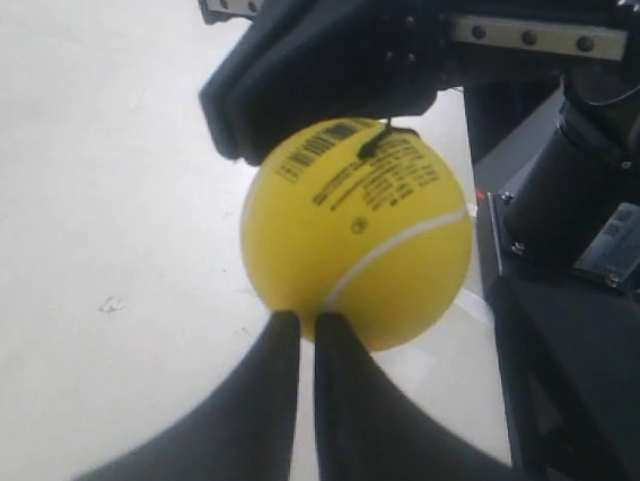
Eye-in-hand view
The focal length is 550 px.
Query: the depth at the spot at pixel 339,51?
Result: 6.9 inches
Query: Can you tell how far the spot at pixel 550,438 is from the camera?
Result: 11.9 inches
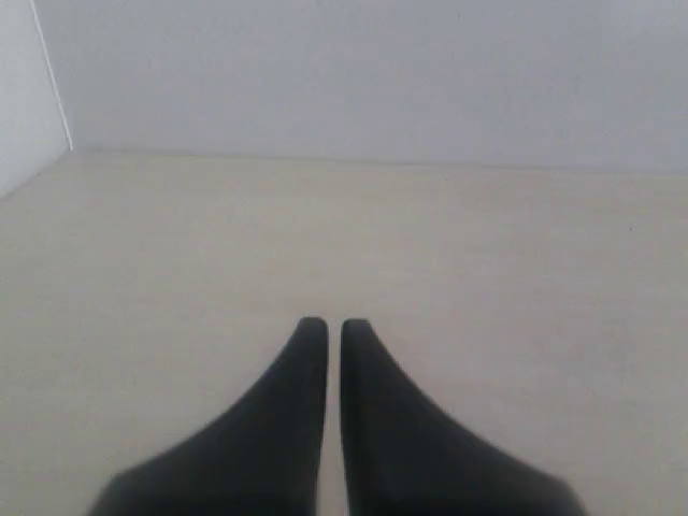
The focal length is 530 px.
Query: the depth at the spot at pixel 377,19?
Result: 21.8 inches
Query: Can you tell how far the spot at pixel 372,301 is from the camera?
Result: 17.0 inches
